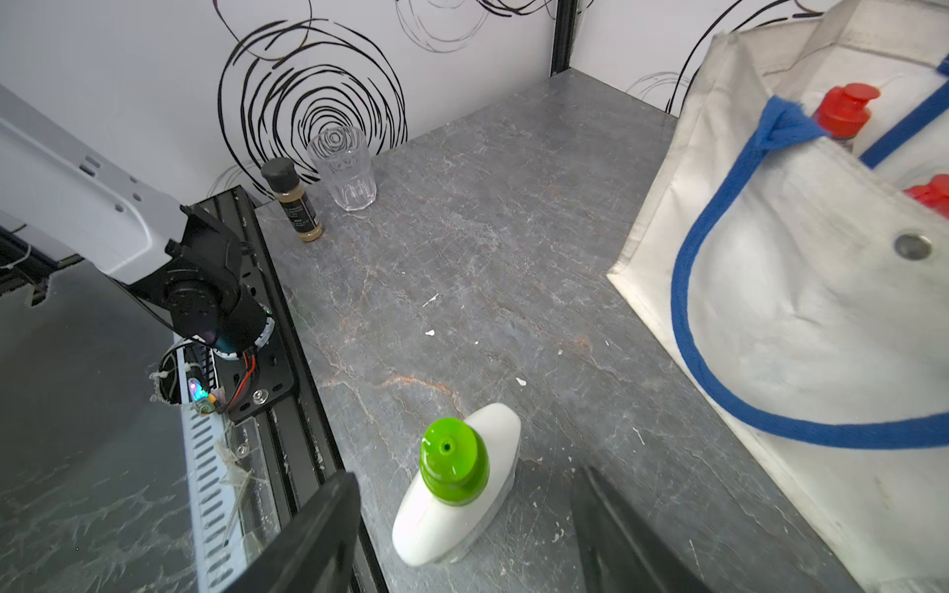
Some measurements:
Operator: Locate the white bottle relative to the gripper fingertips. Express the answer as x, y, z in cm on the camera axes x right, y down, z forward.
Robot: (-0.2, 4.4, 5.9)
